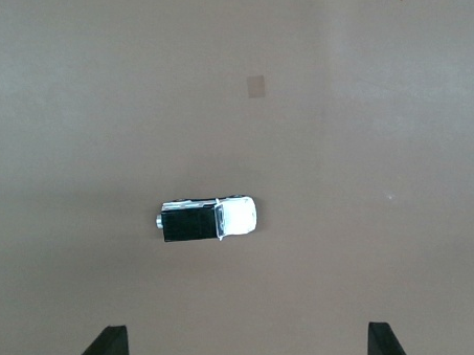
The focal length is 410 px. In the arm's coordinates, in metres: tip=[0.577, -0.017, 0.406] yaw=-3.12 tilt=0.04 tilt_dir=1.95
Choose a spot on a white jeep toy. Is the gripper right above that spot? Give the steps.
White jeep toy: pixel (207, 221)
Spot straight below the gripper: (264, 184)
Gap right in the image ≈ -0.076 m
Gap up in the image ≈ -0.041 m
Image right, in the arm's axes = (cos(yaw), sin(yaw)) = (cos(-3.12), sin(-3.12)) = (-1.000, -0.022)
Image up, in the arm's axes = (-sin(yaw), cos(yaw)) = (0.022, -1.000)
Move = gap right · image right + gap up · image up = -0.076 · (-1.000, -0.022) + (-0.041) · (0.022, -1.000) = (0.075, 0.043) m
Target = tip + move = (0.577, -0.017) + (0.075, 0.043) = (0.652, 0.026) m
Length of the move = √(0.075² + 0.043²) = 0.086 m
Lined up (within 0.02 m)? 0.086 ≥ 0.02, so no
